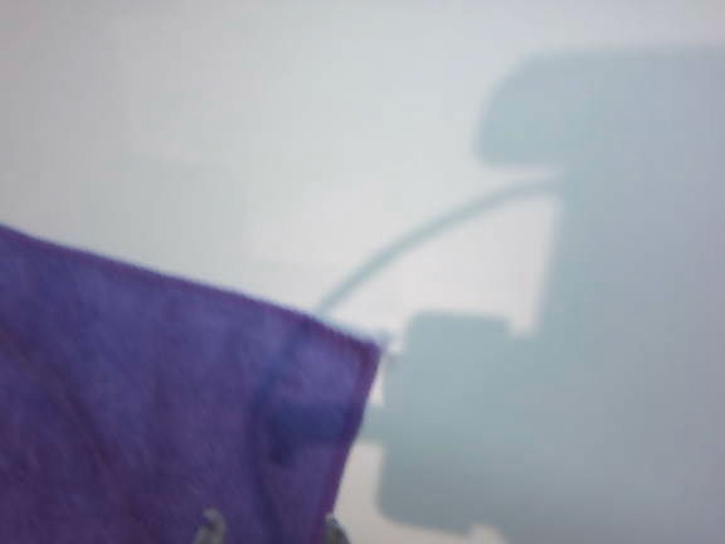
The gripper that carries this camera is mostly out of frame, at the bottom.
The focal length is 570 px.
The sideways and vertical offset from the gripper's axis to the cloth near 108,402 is 3 inches left and 2 inches down.
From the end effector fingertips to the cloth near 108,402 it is 5 inches.
